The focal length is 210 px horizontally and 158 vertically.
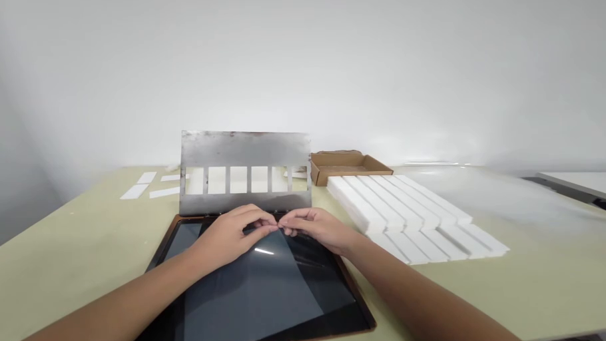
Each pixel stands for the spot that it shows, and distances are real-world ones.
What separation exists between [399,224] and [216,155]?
434 mm

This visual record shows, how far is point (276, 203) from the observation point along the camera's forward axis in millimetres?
489

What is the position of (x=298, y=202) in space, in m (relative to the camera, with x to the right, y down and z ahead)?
(-0.012, 0.098, 0.504)

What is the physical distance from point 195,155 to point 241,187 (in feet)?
0.443

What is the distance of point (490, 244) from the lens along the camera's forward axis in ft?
1.547

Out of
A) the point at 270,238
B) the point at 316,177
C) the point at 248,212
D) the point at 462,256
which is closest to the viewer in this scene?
the point at 248,212

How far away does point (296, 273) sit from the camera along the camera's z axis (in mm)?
355

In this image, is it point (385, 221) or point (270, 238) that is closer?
point (270, 238)

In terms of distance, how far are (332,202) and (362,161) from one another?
340 millimetres

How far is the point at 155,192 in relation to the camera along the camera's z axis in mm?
540

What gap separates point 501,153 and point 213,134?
1.269 meters

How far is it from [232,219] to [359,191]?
0.353 m

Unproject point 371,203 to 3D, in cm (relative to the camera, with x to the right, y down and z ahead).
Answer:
(15.7, 9.8, 52.2)

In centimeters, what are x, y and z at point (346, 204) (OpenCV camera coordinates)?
(10.3, 10.6, 53.9)

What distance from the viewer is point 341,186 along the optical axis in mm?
586

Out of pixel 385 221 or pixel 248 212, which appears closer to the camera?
pixel 248 212

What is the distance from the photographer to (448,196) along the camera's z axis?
73.6 cm

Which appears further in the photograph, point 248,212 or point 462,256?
point 462,256

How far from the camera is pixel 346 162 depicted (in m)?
0.804

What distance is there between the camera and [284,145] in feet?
1.570

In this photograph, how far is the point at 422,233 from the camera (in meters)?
0.479

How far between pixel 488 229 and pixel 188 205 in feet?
2.231

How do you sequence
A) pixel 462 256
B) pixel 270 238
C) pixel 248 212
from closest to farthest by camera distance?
pixel 248 212, pixel 270 238, pixel 462 256
